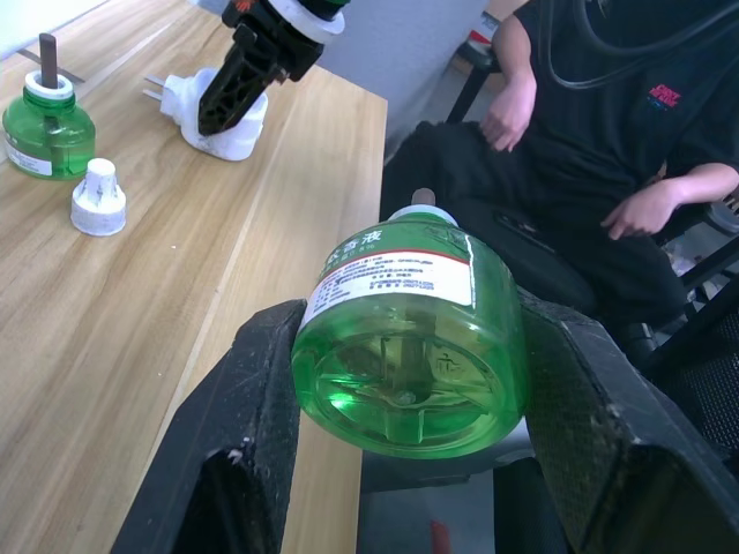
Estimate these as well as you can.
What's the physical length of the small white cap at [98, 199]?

4.4 cm

